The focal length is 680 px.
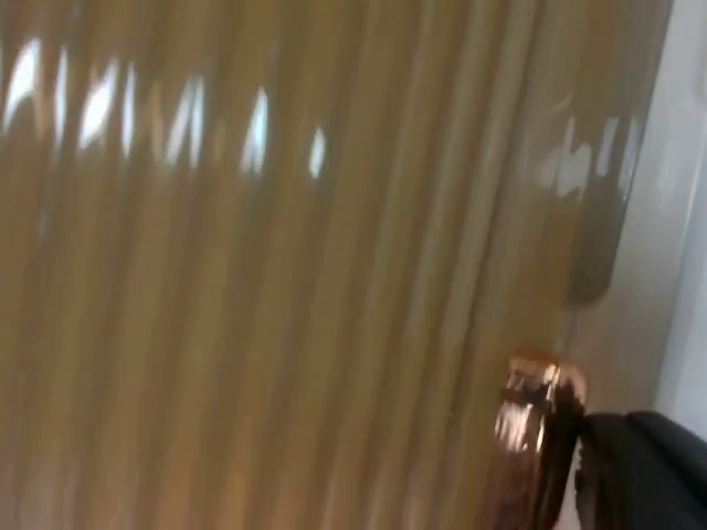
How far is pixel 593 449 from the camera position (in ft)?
0.36

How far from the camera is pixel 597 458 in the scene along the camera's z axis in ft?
0.36
